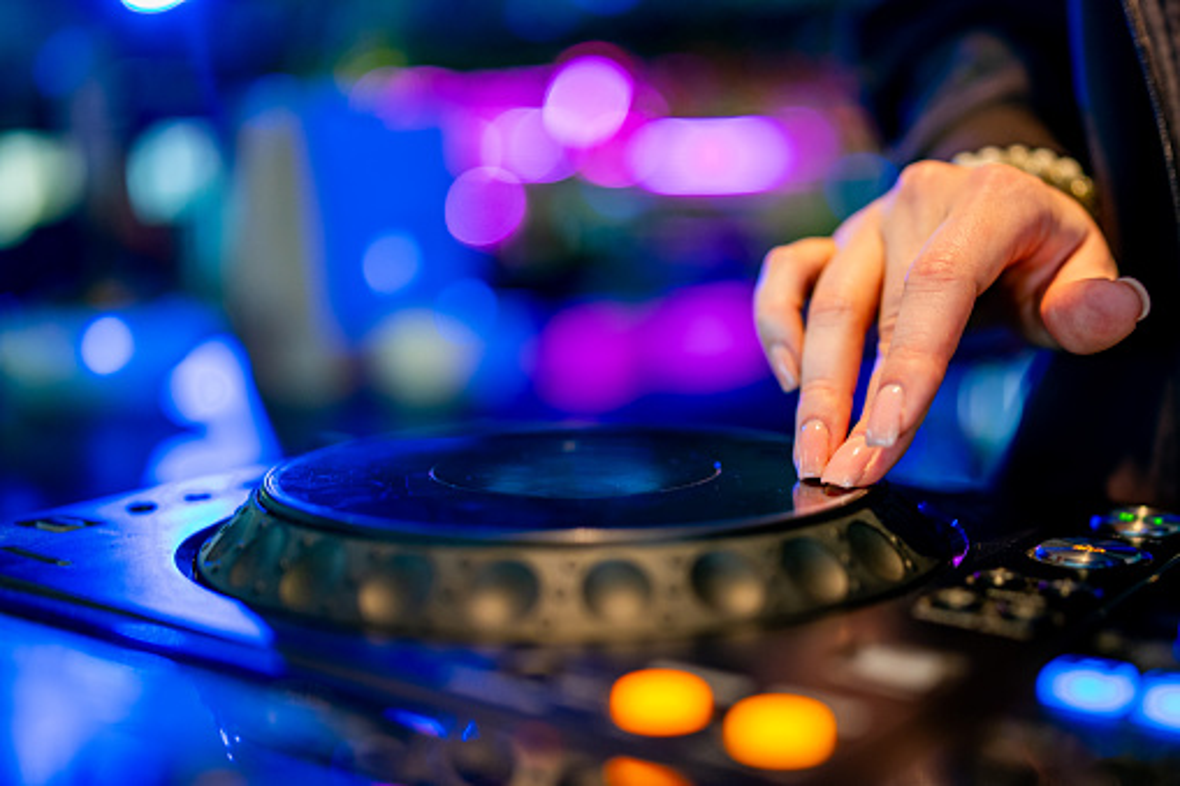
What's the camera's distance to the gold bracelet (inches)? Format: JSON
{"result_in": 24.9}

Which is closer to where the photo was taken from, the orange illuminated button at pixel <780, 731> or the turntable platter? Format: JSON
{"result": "orange illuminated button"}

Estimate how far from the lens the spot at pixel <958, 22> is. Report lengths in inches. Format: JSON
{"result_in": 30.9}

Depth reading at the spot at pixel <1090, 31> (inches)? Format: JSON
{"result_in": 24.4}

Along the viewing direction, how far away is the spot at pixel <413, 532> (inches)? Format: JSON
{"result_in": 16.3}

